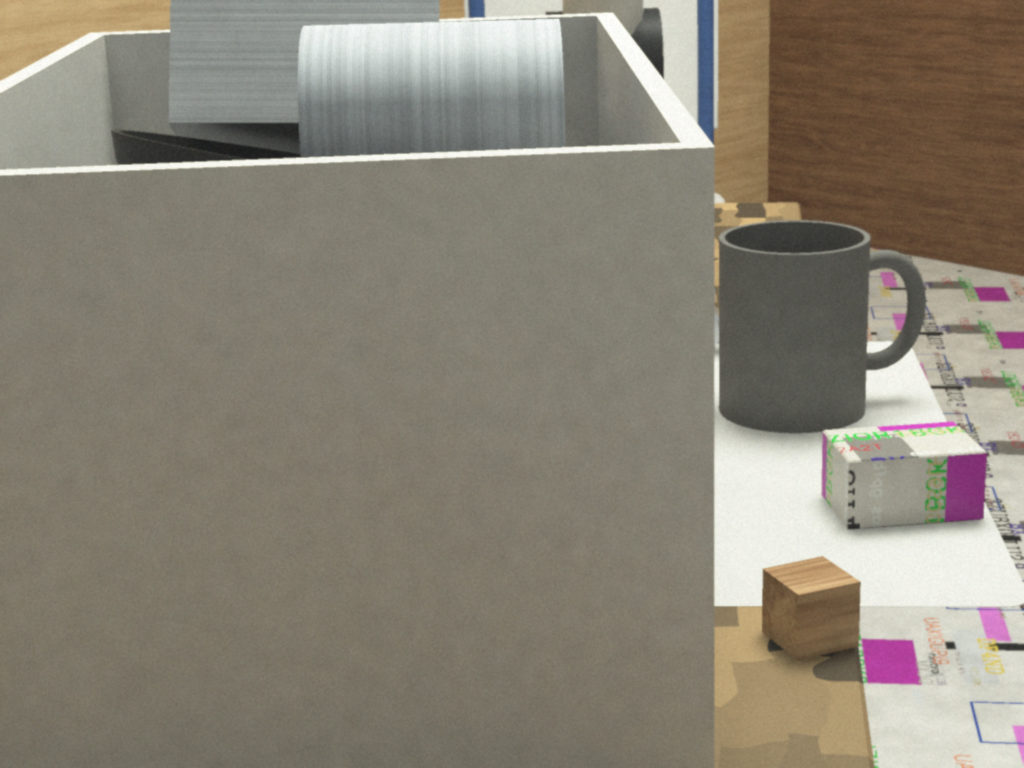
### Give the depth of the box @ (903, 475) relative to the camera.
It's 78.1 cm away.

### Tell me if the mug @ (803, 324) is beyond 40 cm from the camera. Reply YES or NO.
YES

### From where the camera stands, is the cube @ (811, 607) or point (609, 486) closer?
I'd say point (609, 486).

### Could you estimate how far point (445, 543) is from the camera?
About 53.5 cm.

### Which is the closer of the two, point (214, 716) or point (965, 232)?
It looks like point (214, 716) is nearer.

